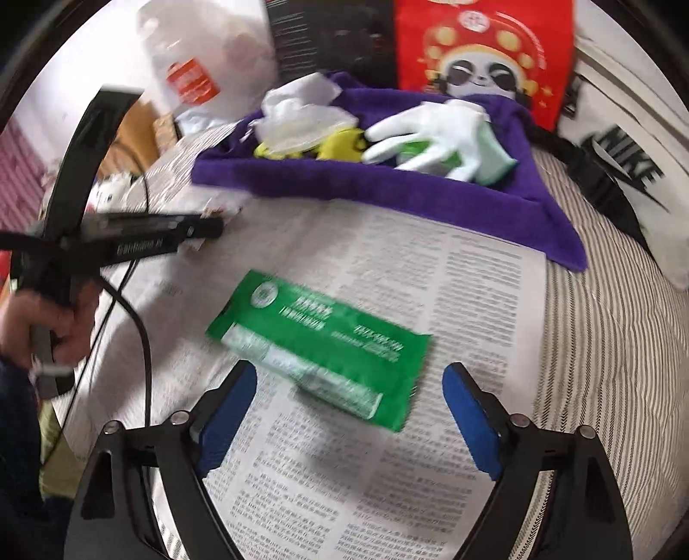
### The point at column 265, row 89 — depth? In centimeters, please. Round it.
35 cm.

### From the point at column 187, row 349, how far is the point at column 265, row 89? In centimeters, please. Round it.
45 cm.

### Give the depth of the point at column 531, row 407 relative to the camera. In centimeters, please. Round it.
11 cm.

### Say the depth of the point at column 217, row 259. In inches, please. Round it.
8 in.

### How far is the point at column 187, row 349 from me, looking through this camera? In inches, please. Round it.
6 in.

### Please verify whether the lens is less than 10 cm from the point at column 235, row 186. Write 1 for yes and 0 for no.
0

